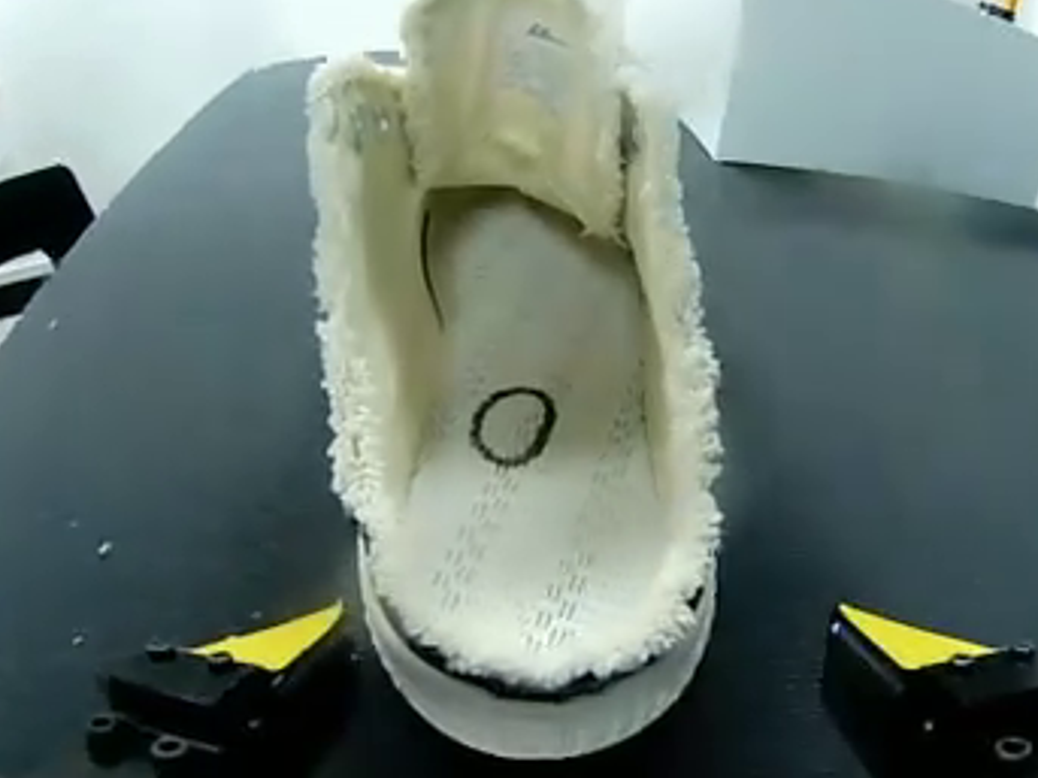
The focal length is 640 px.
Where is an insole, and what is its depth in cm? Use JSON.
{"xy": [537, 531], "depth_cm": 14.6}
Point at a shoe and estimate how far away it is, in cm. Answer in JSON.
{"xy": [509, 280], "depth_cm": 22.5}
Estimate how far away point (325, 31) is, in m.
1.165
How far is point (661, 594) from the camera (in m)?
0.100
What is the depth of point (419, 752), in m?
0.116
